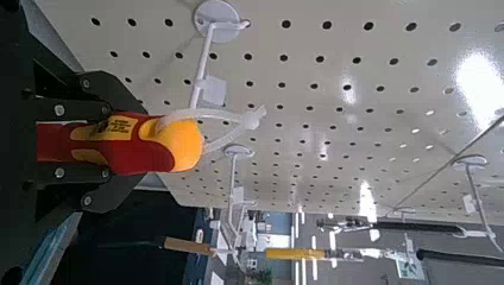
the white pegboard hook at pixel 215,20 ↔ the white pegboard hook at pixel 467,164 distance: 333 millimeters
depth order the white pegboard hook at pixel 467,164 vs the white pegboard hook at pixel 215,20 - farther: the white pegboard hook at pixel 467,164
